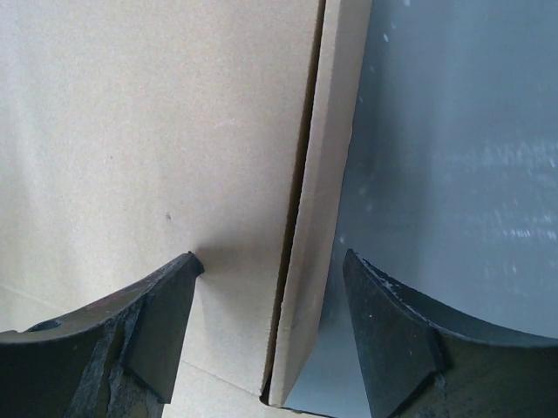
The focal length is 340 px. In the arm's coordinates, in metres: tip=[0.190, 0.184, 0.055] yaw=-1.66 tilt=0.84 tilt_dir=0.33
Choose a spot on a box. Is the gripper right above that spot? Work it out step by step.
Box: pixel (171, 128)
Where the gripper would land: (270, 258)
Gap right in the picture ≈ -0.039 m
Gap up in the picture ≈ 0.056 m
Picture right, in the arm's axes = (cos(yaw), sin(yaw)) = (cos(-1.66), sin(-1.66)) = (-0.089, -0.996)
Picture up, in the arm's axes = (-sin(yaw), cos(yaw)) = (0.996, -0.089)
Move = gap right · picture right + gap up · picture up = -0.039 · (-0.089, -0.996) + 0.056 · (0.996, -0.089) = (0.059, 0.034) m
Goal = tip + move = (0.190, 0.184) + (0.059, 0.034) = (0.249, 0.218) m
Length of the move = √(0.059² + 0.034²) = 0.068 m
Lined up (within 0.02 m)? 0.068 ≥ 0.02, so no
